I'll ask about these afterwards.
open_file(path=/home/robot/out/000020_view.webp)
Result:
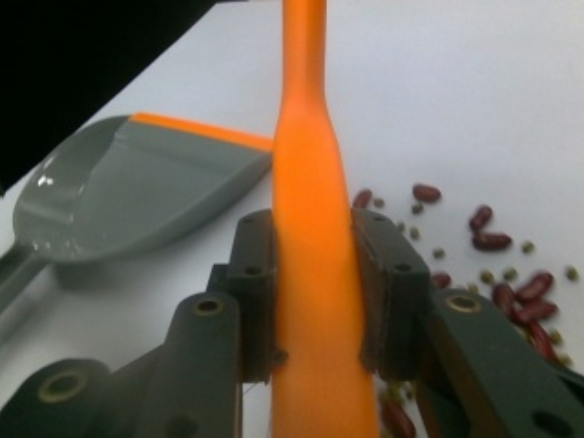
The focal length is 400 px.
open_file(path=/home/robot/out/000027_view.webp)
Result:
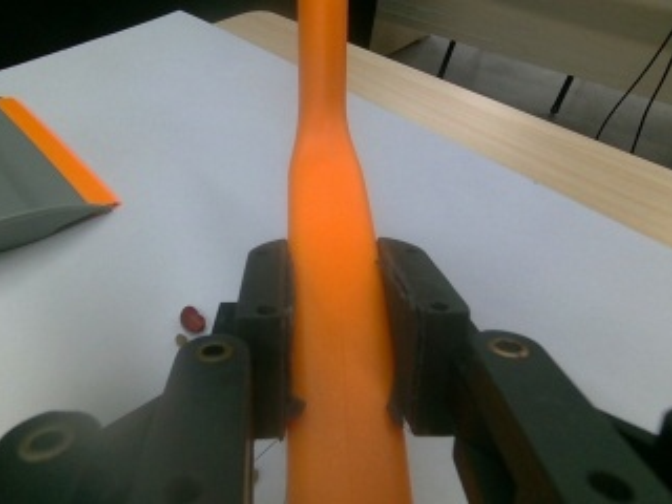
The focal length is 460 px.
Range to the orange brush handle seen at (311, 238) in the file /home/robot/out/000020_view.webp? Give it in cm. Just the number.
9.0
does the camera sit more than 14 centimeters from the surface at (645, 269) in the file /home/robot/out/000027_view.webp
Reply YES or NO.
YES
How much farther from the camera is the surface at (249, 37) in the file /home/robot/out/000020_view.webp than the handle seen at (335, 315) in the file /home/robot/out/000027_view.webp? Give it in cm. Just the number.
30.0
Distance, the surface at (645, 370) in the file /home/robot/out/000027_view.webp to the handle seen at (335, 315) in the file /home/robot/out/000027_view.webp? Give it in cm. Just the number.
16.2
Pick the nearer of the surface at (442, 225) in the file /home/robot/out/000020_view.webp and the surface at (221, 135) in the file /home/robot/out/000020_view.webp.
surface at (442, 225) in the file /home/robot/out/000020_view.webp
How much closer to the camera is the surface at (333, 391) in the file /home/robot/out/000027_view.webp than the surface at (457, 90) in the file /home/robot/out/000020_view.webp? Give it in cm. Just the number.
17.0
